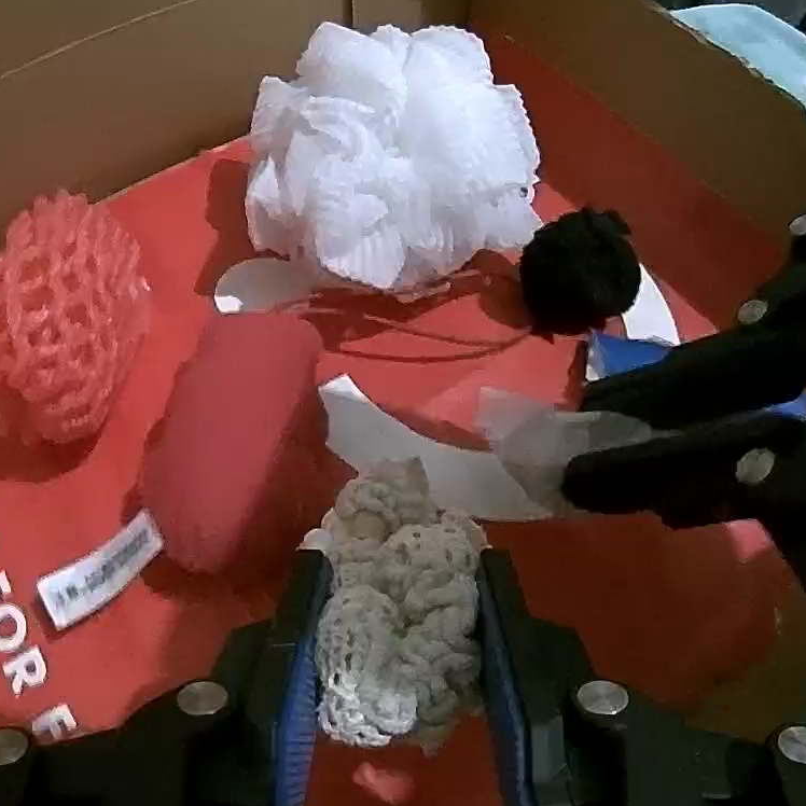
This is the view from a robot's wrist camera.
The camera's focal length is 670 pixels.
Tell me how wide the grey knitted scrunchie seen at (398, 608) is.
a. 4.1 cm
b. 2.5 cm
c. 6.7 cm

b. 2.5 cm

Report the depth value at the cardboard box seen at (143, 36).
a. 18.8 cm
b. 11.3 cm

a. 18.8 cm

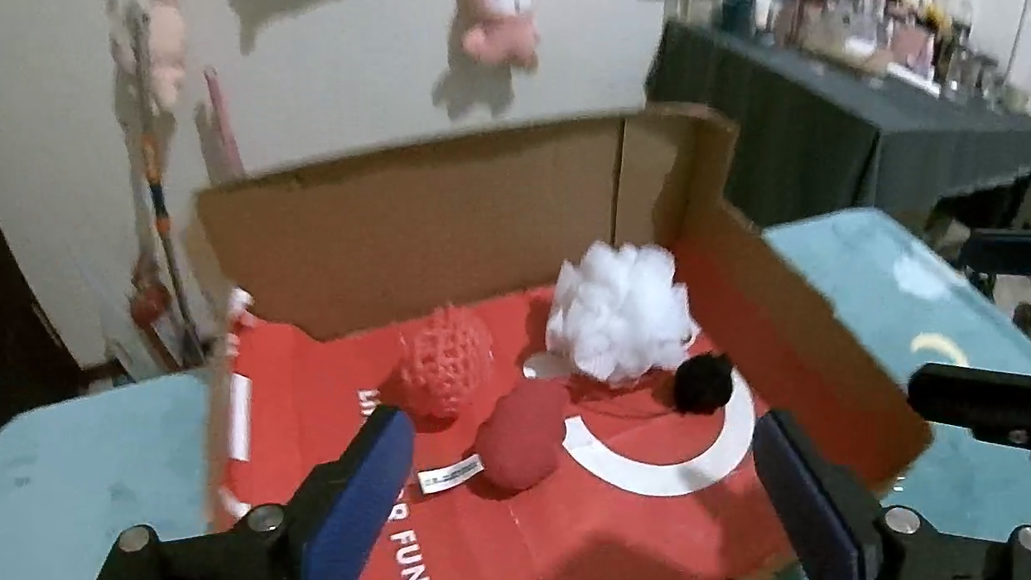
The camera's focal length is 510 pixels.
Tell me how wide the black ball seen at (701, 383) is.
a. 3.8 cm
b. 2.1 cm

a. 3.8 cm

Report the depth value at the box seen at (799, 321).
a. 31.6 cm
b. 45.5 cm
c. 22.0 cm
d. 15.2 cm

a. 31.6 cm

